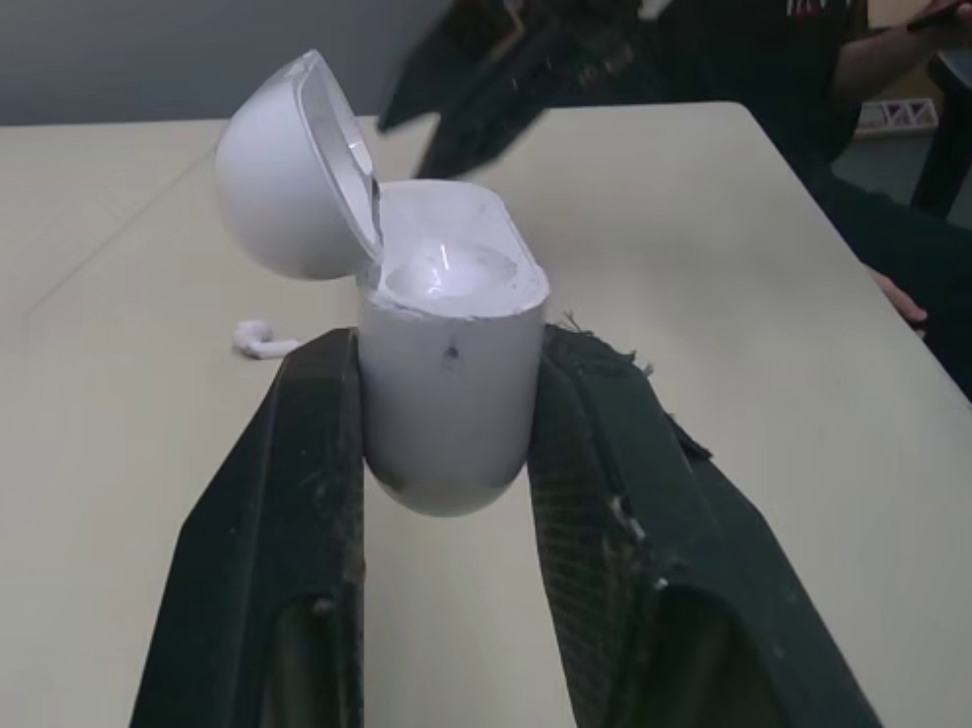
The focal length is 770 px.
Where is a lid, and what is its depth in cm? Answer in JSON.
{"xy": [296, 185], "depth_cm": 8.1}
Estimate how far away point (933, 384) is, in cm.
27.1
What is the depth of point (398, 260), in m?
0.083
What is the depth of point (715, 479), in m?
0.067
